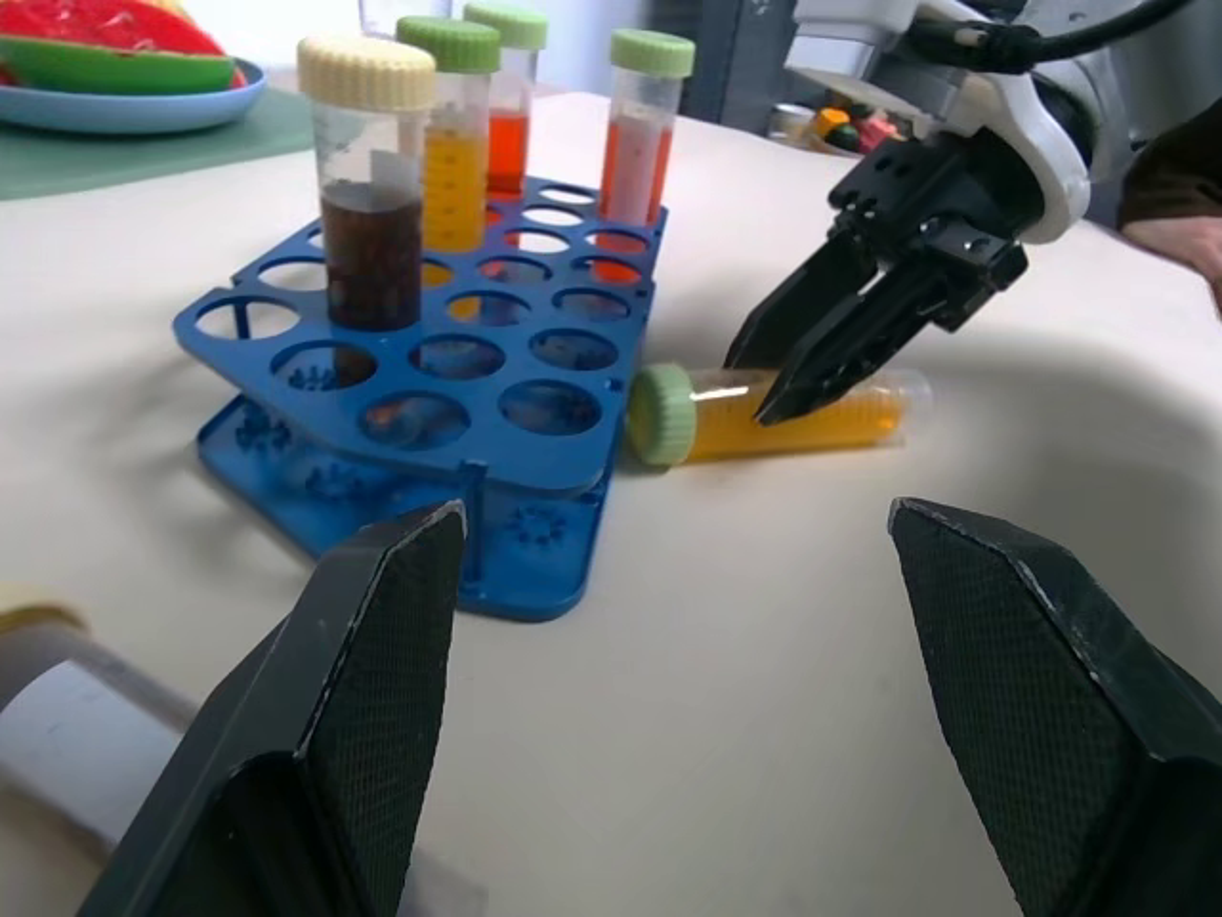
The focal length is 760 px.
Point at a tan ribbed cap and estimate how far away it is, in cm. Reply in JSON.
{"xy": [350, 71], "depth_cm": 18.5}
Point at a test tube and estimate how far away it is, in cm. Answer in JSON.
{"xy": [516, 94], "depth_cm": 32.3}
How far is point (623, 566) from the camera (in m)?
0.224
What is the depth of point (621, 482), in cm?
25.7
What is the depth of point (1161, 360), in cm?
41.5
